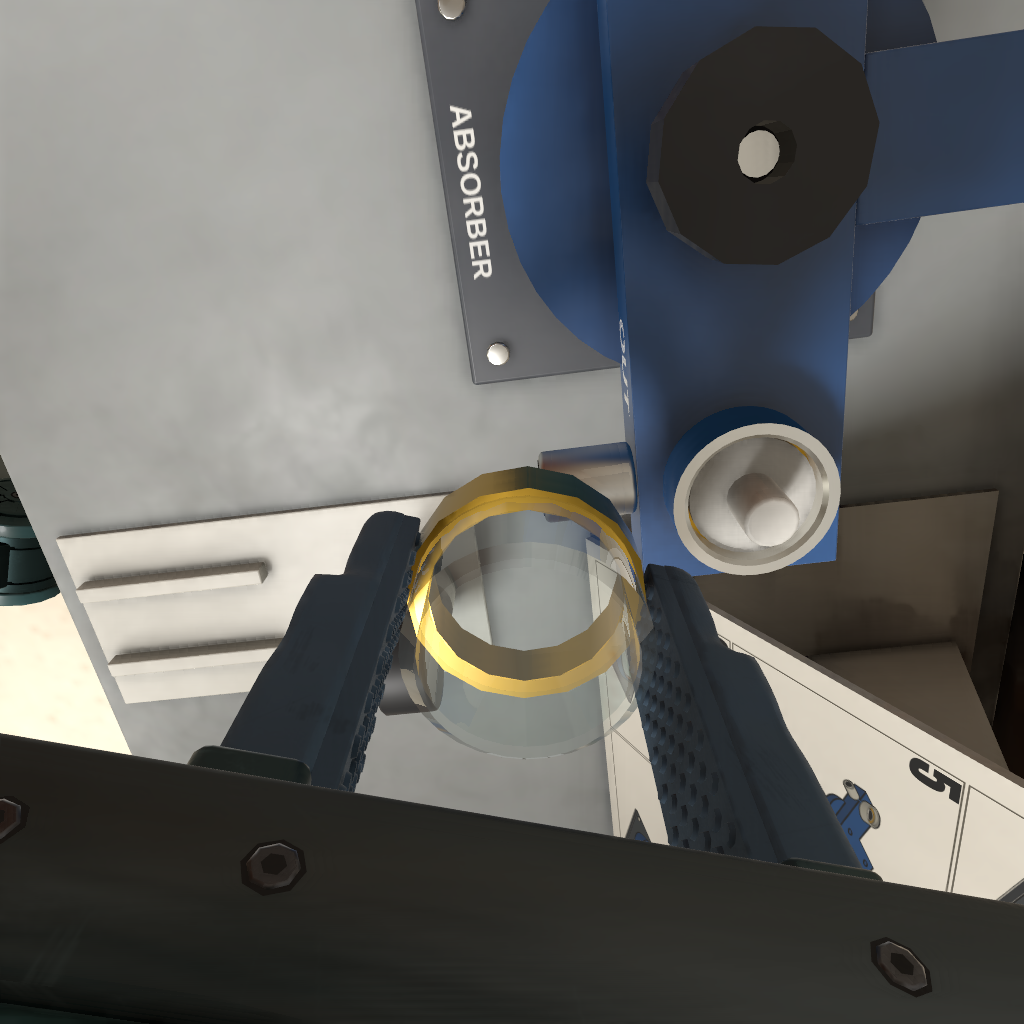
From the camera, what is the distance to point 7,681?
1.37 m

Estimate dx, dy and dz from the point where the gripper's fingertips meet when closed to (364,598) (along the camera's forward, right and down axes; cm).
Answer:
(-3.9, -2.6, -0.1)

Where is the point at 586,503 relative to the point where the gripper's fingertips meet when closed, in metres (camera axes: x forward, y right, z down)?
(-0.016, 0.011, -0.016)

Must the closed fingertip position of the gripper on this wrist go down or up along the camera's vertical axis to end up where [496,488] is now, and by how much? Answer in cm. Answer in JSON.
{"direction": "up", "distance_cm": 1.9}

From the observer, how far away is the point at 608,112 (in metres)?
0.15

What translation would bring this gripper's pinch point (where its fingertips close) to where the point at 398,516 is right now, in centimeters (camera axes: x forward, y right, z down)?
(-1.0, -2.5, -1.4)

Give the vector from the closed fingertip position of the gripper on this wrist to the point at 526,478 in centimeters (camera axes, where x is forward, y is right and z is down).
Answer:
(-1.3, 0.0, -2.1)

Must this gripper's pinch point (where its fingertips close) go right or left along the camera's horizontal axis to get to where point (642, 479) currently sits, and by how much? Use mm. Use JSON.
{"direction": "right", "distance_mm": 30}

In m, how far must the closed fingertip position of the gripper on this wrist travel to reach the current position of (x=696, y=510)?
0.05

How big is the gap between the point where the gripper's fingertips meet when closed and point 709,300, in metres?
0.07

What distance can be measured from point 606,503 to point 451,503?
1.22 inches

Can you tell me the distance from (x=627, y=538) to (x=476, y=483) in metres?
0.03

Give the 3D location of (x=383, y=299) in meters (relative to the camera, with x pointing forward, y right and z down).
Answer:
(0.306, -0.054, -0.090)

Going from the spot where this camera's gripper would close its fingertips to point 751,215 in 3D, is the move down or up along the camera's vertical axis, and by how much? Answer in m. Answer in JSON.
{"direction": "up", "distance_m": 0.070}

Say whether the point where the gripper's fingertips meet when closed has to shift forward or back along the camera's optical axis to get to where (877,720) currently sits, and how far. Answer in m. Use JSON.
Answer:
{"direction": "forward", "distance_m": 0.068}

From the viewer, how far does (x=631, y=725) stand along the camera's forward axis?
0.36 m

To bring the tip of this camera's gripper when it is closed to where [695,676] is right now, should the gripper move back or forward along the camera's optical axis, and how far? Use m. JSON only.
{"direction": "back", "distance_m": 0.038}

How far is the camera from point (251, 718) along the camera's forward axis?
0.09 metres

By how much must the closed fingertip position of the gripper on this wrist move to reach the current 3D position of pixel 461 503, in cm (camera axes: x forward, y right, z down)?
(-1.4, -1.3, -1.6)
